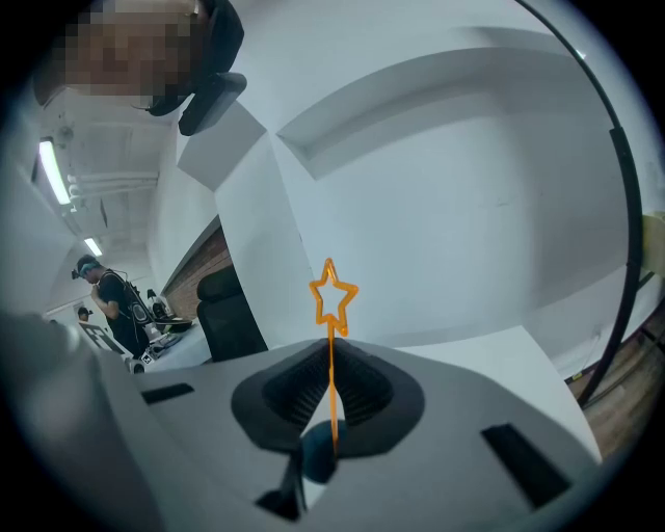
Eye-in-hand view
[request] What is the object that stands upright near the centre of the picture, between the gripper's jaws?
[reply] An orange star-shaped outline on a thin stem
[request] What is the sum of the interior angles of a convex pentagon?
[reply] The interior angles of a convex pentagon sum to 540 degrees.
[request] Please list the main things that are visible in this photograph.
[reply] Gripper, star-topped stick, people, chair, ceiling lights, white walls
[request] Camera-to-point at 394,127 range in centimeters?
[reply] 36.9
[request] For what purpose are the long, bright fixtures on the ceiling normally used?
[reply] They are normally used to illuminate a room.
